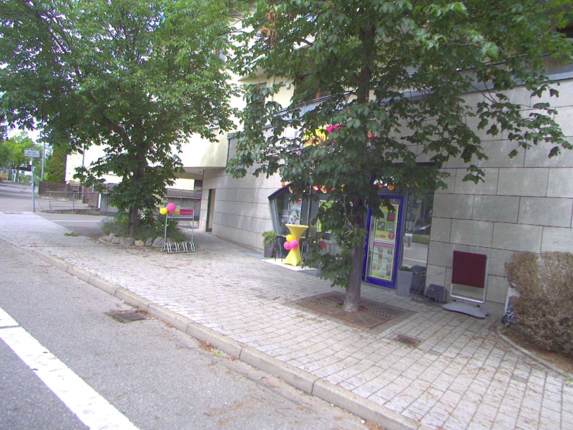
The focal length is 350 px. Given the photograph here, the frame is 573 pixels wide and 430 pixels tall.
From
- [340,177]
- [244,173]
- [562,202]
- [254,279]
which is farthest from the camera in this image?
[254,279]

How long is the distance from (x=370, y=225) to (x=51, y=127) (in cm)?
968

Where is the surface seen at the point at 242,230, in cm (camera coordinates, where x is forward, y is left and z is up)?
(1341, 165, -55)

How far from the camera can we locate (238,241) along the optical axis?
1354 centimetres

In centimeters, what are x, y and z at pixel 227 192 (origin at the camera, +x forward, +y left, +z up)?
(1494, 247, 87)

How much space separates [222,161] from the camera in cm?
1532

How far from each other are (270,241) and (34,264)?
590cm

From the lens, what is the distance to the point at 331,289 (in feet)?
25.1

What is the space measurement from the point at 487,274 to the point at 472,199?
1.47 m

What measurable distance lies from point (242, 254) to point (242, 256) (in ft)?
1.05

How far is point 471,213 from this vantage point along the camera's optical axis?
23.1ft

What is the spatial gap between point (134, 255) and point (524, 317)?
351 inches

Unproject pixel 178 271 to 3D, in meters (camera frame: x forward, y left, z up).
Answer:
(8.15, 2.47, -1.23)

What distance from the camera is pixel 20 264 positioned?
7.31 m

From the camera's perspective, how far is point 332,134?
424 centimetres

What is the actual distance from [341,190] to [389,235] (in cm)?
356

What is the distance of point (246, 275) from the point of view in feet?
27.5

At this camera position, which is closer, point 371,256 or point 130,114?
point 371,256

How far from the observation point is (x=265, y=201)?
1214 cm

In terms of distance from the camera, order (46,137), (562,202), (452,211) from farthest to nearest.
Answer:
(46,137) → (452,211) → (562,202)

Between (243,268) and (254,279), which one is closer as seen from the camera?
(254,279)

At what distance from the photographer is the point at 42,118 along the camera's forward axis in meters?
10.8

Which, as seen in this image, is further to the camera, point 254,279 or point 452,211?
point 254,279
